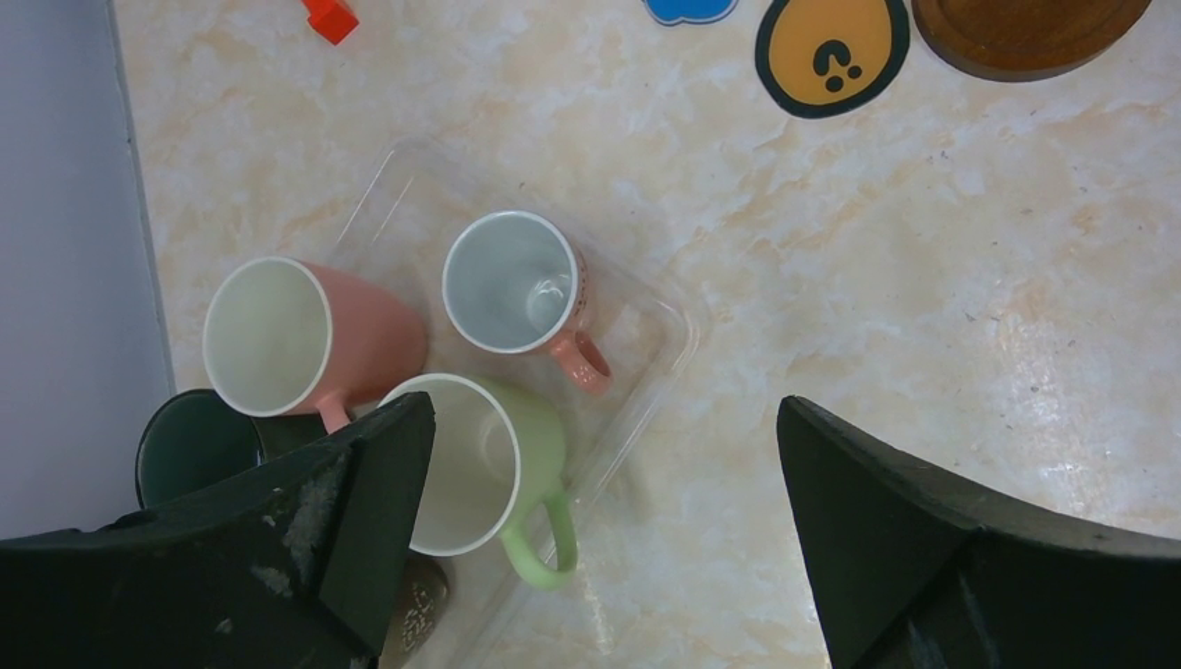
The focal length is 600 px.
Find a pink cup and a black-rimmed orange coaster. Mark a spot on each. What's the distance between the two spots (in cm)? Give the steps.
Pink cup: at (514, 268), depth ~ 34.7 cm
Black-rimmed orange coaster: at (834, 42), depth ~ 34.0 cm
Difference in the image plane ~ 22.3 cm
Depth difference = 34.7 - 34.0 = 0.7 cm
Total distance = sqrt(difference in the image plane**2 + depth difference**2) = sqrt(22.3**2 + 0.7**2) = 22.3 cm
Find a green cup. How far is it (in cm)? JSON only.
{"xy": [202, 442], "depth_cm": 36.3}
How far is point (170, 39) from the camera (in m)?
0.48
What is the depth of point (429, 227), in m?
0.40
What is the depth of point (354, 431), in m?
0.11
